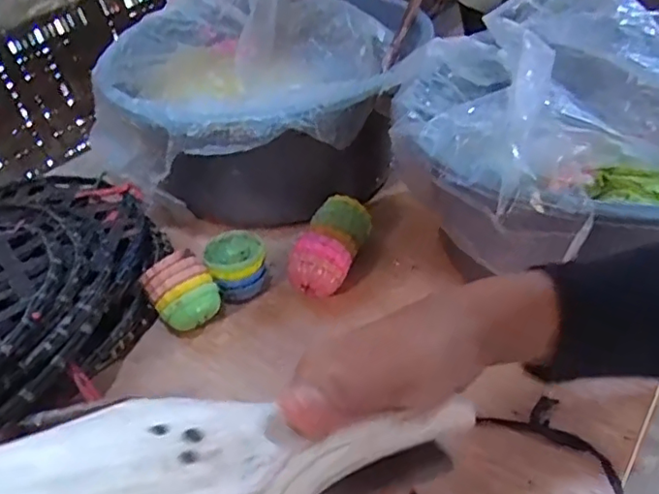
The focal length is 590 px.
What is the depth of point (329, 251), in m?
0.610
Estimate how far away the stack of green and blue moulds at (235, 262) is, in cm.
63.1
